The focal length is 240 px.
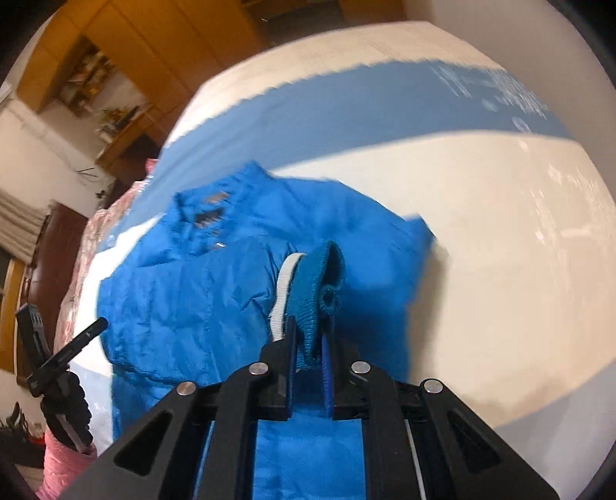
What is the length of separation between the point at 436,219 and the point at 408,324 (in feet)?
0.358

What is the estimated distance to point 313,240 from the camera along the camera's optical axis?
0.234 meters

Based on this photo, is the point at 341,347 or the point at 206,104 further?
the point at 206,104

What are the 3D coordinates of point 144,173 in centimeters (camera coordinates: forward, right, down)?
(205.2, -183.1, -96.9)

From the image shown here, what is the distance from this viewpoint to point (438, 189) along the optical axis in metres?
0.223

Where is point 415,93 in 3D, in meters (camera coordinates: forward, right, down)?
(0.293, 0.178, -0.278)

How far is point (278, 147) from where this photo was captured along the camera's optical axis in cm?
33.5

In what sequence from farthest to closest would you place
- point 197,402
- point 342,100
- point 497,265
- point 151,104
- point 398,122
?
point 151,104 > point 342,100 > point 398,122 > point 497,265 > point 197,402

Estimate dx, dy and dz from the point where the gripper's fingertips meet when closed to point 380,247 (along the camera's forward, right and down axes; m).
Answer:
(0.052, 0.056, -0.047)

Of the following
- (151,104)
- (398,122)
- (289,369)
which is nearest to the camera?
(289,369)

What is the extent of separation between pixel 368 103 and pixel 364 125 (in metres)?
0.065

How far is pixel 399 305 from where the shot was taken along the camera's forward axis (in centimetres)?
15.9

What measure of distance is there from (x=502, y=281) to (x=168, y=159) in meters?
0.673

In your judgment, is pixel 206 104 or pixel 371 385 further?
pixel 206 104

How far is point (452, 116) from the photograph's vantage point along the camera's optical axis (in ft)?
0.829

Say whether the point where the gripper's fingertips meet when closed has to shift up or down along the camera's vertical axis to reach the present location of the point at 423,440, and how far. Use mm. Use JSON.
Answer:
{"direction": "down", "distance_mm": 20}

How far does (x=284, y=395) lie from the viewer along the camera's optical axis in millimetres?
69

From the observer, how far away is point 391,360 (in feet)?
0.495

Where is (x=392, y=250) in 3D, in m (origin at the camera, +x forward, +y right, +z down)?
(0.174, 0.065, -0.007)

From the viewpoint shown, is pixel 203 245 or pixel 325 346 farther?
pixel 203 245

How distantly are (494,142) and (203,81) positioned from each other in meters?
2.017

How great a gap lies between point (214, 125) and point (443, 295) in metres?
0.554

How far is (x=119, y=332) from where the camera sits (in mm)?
249

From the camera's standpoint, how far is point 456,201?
212 millimetres

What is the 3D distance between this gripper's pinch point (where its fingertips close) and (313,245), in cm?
11.4

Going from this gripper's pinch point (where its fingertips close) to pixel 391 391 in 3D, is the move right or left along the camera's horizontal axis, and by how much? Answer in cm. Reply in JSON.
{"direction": "right", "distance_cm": 2.5}

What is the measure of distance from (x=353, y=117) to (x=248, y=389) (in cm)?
36.5
